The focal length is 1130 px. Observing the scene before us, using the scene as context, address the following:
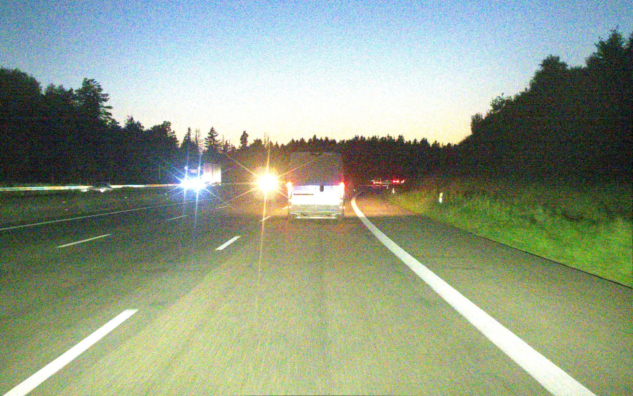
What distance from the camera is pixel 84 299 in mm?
14280

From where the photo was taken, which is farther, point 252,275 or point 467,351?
point 252,275

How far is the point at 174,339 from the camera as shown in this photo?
10.8 meters

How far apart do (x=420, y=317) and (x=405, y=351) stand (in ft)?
8.73

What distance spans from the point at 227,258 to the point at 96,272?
4.00 metres

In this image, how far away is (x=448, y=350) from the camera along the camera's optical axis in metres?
10.3

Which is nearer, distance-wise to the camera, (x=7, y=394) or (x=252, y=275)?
(x=7, y=394)

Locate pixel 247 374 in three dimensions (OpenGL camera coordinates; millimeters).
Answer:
(-525, -1410, -8908)

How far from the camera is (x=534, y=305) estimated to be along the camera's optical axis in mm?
14283

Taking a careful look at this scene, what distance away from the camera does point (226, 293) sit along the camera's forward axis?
15318 mm

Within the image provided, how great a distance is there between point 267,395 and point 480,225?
2922 centimetres

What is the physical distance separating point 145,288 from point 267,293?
1.79 m

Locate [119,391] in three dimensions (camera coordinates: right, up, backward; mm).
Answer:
(-1420, -1430, -8228)

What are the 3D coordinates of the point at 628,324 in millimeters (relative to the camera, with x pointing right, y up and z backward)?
(3440, -1420, -12350)

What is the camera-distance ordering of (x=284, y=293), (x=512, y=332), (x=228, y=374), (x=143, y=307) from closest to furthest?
(x=228, y=374) < (x=512, y=332) < (x=143, y=307) < (x=284, y=293)

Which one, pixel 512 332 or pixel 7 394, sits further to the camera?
pixel 512 332

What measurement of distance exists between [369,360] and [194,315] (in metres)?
3.45

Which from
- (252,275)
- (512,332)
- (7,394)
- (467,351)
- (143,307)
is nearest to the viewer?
(7,394)

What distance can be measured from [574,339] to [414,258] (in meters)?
11.3

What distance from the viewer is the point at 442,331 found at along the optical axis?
11.7 metres

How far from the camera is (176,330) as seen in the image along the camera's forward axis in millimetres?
11499

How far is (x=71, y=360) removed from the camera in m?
9.53

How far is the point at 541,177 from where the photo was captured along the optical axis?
48.2 meters
